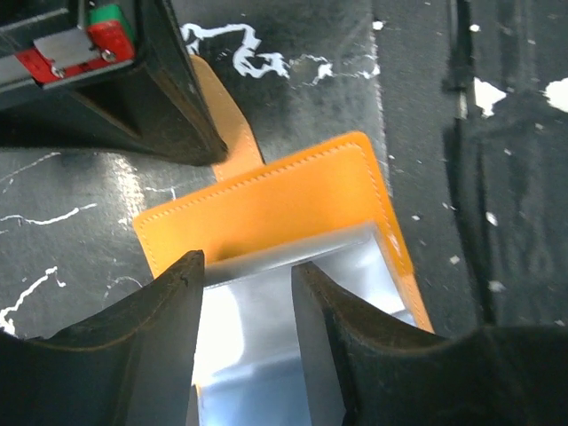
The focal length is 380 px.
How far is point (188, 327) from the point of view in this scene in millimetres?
110

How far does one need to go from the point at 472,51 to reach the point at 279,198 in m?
0.09

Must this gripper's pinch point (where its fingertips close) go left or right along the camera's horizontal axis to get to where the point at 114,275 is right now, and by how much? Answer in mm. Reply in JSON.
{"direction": "left", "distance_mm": 64}

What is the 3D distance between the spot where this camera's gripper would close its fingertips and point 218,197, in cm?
3.1

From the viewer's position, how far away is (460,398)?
0.04 meters

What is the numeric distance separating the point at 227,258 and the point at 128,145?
0.06 metres

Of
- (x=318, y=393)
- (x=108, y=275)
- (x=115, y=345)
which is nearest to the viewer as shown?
(x=115, y=345)

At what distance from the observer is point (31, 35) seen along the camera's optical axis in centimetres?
6.1

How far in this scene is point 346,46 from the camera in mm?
152

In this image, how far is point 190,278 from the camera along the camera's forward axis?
0.380 feet

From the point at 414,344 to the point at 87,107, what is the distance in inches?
3.83

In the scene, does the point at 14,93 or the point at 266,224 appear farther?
the point at 266,224

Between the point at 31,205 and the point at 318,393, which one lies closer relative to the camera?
the point at 318,393

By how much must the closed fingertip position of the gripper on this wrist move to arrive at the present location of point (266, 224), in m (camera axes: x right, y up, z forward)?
(0.008, 0.015, 0.010)

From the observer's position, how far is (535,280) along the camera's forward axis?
156 mm

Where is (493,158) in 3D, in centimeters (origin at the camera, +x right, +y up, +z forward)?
(8.0, 2.1, 15.3)

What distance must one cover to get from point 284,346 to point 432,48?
13.0 cm

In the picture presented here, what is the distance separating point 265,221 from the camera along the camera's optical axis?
0.16 metres

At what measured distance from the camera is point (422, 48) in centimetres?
15.1

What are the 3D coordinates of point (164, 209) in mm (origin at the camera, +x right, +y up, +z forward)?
(-53, 2, 165)

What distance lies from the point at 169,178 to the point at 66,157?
53mm

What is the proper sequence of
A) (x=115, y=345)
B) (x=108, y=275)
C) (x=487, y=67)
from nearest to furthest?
(x=115, y=345), (x=487, y=67), (x=108, y=275)

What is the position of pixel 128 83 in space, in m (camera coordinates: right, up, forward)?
(-0.042, 0.035, 0.100)

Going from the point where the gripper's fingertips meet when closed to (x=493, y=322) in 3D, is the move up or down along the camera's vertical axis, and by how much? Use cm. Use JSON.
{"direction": "down", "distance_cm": 2.5}

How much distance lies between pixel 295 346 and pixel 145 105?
0.11 m

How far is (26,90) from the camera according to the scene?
0.07m
